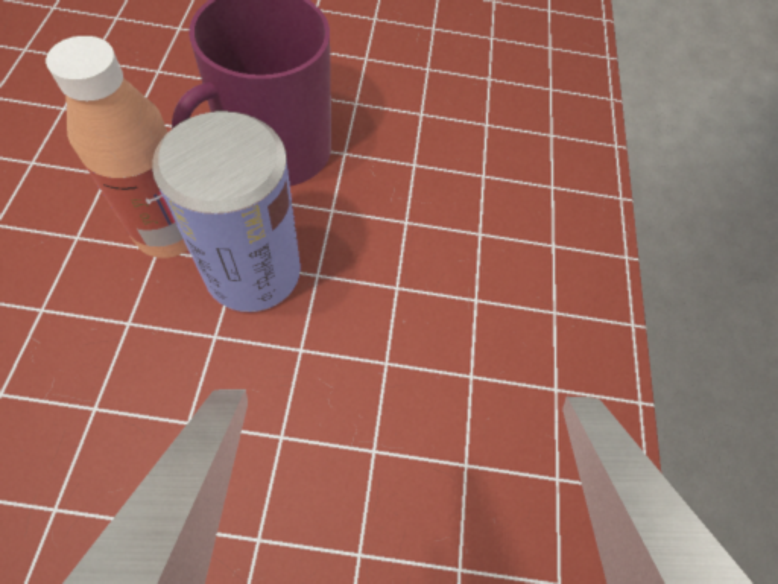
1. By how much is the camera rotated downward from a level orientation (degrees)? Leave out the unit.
63
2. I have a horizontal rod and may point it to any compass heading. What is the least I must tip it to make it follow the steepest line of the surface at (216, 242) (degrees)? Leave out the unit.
90
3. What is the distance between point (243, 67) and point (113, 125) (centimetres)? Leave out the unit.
15.8
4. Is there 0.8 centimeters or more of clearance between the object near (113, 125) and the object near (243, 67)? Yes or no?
No
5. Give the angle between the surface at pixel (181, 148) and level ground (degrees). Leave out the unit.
0
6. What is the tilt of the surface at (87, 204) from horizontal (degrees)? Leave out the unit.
0
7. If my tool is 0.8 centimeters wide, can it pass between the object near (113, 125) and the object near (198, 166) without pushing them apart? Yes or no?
Yes
